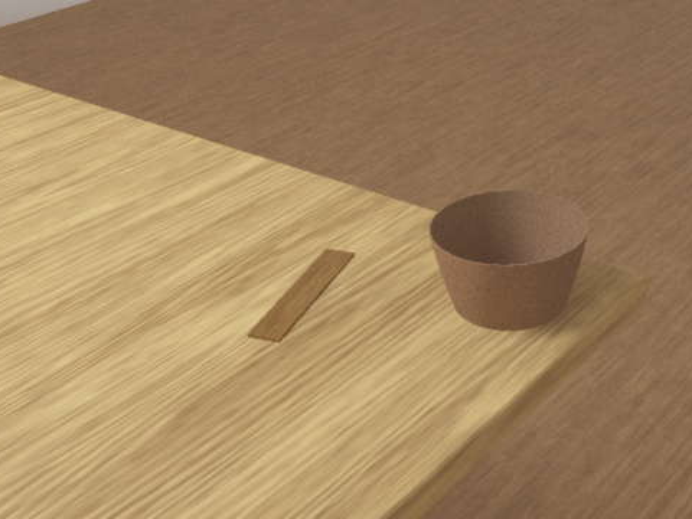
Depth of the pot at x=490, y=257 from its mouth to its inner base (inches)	2.7
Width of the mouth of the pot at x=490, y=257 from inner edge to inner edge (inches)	5.1
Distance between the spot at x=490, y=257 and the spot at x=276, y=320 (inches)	7.8
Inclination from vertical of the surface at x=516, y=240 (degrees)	14
